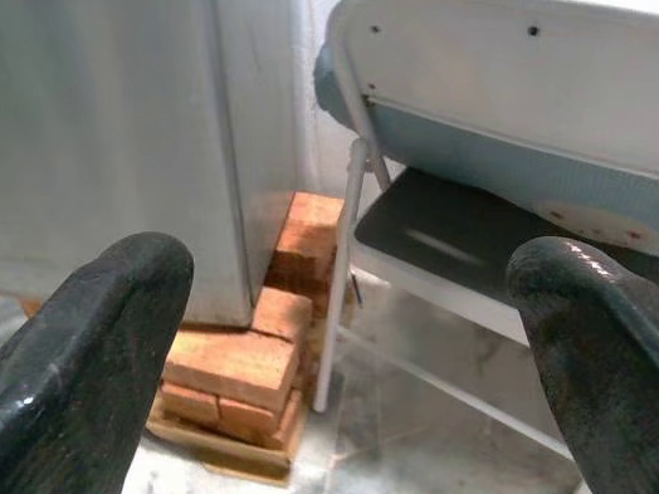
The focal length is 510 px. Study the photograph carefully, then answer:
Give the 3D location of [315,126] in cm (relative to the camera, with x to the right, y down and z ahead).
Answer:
(-3.0, -24.1, 99.5)

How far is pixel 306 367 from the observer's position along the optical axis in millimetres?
882

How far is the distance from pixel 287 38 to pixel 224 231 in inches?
14.43

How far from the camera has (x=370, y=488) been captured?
2.672 ft

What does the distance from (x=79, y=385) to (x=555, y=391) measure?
0.246 feet

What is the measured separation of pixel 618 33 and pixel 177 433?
0.785m

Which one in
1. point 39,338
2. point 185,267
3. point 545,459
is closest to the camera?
point 39,338

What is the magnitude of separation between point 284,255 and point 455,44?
58.4 centimetres

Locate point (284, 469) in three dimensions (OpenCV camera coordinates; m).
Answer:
(-0.072, 0.350, 0.808)

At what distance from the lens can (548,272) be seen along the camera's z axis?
89mm

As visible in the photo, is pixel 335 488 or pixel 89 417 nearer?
pixel 89 417

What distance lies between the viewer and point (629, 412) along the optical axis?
71 millimetres

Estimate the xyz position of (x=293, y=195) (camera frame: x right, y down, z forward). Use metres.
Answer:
(-0.074, -0.105, 1.020)

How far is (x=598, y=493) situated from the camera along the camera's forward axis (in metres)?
0.080

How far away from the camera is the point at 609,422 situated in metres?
0.075

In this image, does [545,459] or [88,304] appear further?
[545,459]

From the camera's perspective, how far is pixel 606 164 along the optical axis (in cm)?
45.6

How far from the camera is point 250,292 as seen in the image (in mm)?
778

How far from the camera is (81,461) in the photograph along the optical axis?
0.205ft

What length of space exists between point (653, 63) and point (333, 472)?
71.8 cm

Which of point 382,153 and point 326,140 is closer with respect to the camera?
point 382,153

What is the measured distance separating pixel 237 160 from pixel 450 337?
0.579 metres

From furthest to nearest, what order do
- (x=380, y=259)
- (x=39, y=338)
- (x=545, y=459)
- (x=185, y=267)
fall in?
1. (x=545, y=459)
2. (x=380, y=259)
3. (x=185, y=267)
4. (x=39, y=338)
